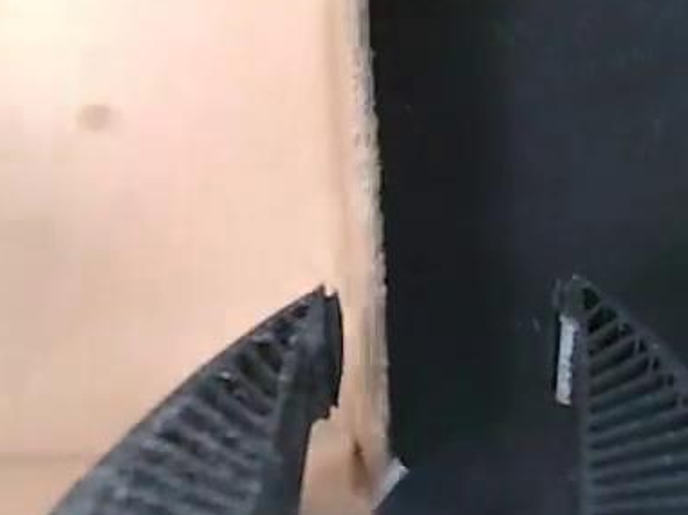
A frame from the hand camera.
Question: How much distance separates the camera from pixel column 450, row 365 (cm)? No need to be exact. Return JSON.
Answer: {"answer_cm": 18}

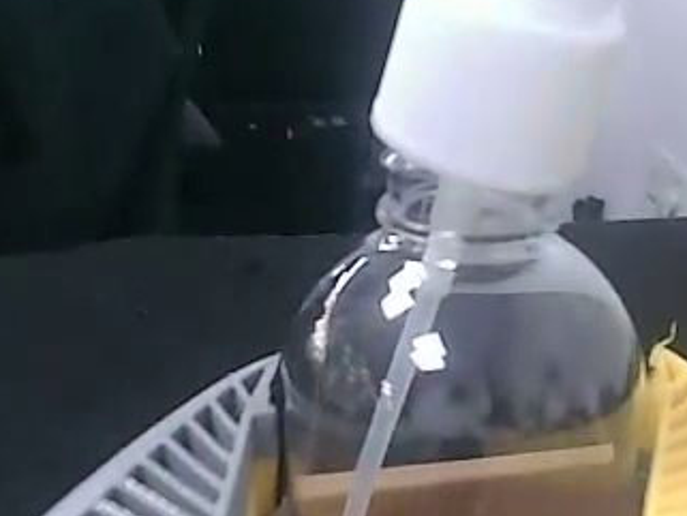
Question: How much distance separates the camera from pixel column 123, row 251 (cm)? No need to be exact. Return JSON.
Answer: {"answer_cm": 34}

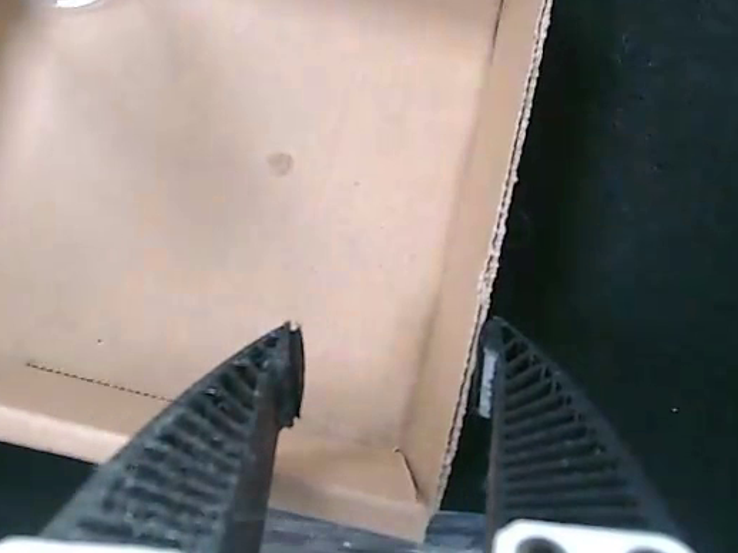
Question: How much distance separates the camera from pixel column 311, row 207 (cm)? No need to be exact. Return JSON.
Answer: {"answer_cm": 19}

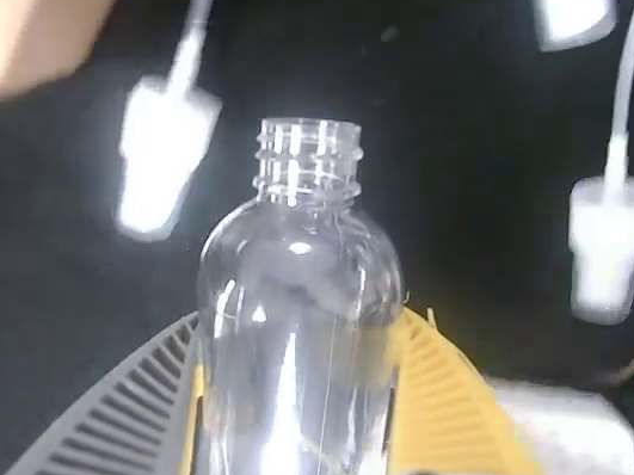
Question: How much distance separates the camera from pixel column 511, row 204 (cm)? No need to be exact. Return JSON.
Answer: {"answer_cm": 18}

